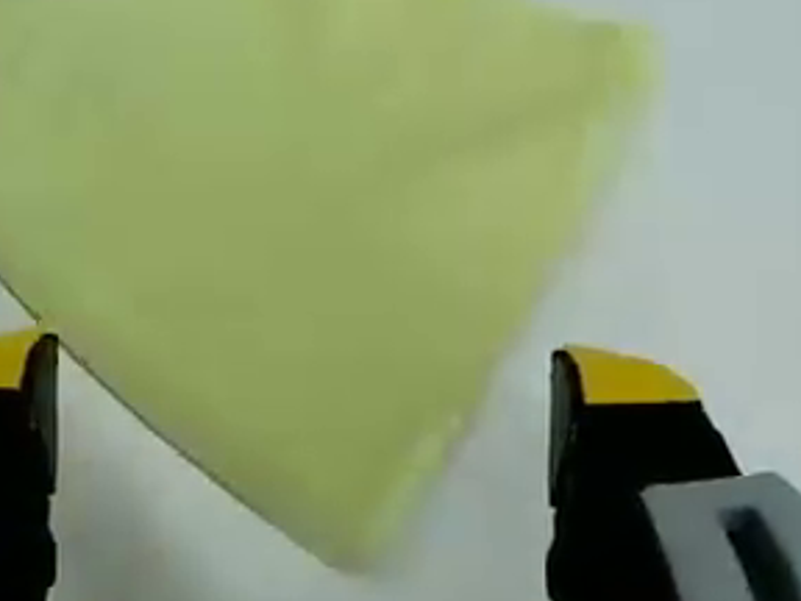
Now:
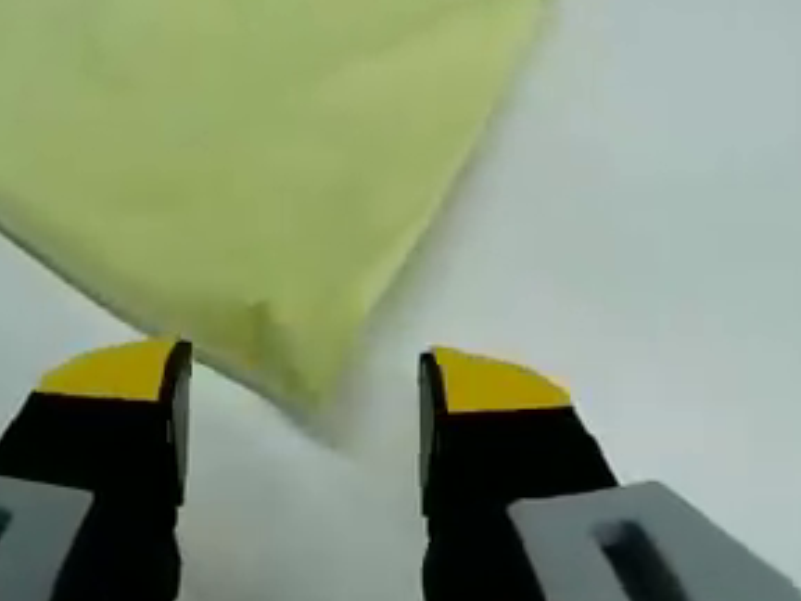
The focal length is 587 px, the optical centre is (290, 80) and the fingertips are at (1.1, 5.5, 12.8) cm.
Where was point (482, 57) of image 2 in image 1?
[562, 163]
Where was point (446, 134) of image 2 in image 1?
[521, 255]
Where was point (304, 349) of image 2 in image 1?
[357, 508]
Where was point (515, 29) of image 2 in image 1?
[598, 133]
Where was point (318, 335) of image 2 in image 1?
[371, 486]
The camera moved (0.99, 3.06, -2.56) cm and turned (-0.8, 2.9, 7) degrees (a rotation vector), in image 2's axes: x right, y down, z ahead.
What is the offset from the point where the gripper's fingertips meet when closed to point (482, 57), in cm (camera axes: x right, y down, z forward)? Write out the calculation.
Same point in image 1: (562, 163)
Lens distortion: too large to triangulate
Estimated depth ≈ 18.9 cm
Right of the camera ≈ 6.4 cm
Down from the camera ≈ -0.8 cm
Offset = (right, down, depth) - fingertips = (6.4, -0.8, 18.9) - (1.1, 5.5, 12.8) = (5.3, -6.3, 6.1) cm
Would the fingertips close on that exact spot? no
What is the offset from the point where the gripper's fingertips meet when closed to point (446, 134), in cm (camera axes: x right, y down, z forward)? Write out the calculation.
Same point in image 1: (521, 255)
Lens distortion: too large to triangulate
Estimated depth ≈ 17.1 cm
Right of the camera ≈ 4.7 cm
Down from the camera ≈ 1.6 cm
Offset = (right, down, depth) - fingertips = (4.7, 1.6, 17.1) - (1.1, 5.5, 12.8) = (3.6, -3.9, 4.3) cm
Would the fingertips close on that exact spot? no
